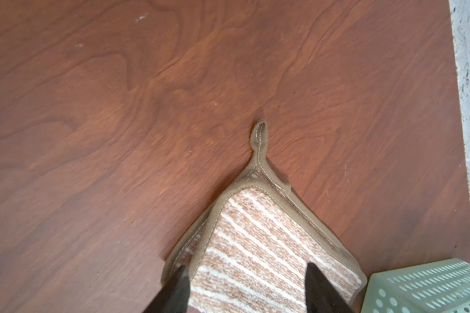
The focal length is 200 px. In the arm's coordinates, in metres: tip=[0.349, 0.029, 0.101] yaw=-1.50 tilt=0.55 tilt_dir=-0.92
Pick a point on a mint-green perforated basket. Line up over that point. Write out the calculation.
Mint-green perforated basket: at (433, 296)
Going straight down, the gripper lands at: (203, 200)
Gap right in the picture ≈ 0.277 m
Gap up in the picture ≈ -0.152 m
Picture right, in the arm's axes = (cos(yaw), sin(yaw)) = (cos(-1.50), sin(-1.50)) = (0.071, -0.997)
Picture up, in the arm's axes = (-sin(yaw), cos(yaw)) = (0.997, 0.071)
Move = gap right × picture right + gap up × picture up = 0.277 × (0.071, -0.997) + (-0.152) × (0.997, 0.071) = (-0.132, -0.287) m
New position = tip + move = (0.349, 0.029) + (-0.132, -0.287) = (0.217, -0.258) m
Length of the move = √((-0.132)² + (-0.287)²) = 0.316 m
Lined up to begin with (within 0.02 m)? 0.316 ≥ 0.02, so no
